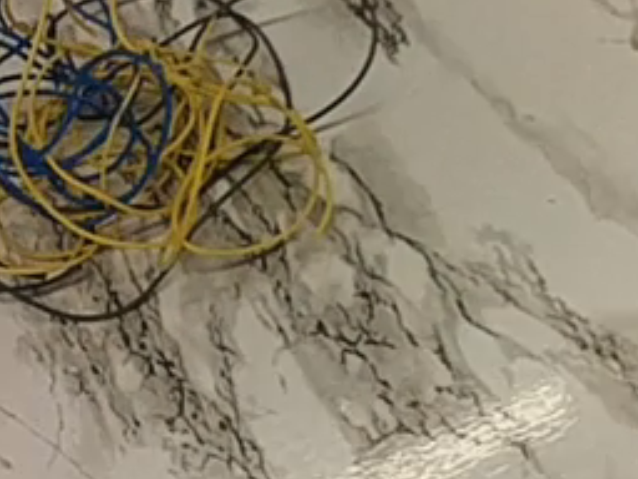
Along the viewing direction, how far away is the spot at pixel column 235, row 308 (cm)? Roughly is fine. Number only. 28
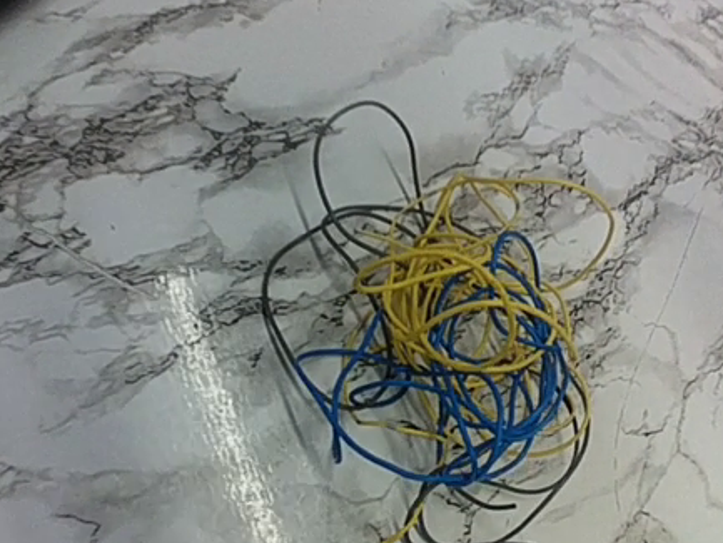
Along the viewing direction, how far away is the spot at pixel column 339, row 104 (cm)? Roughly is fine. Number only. 26
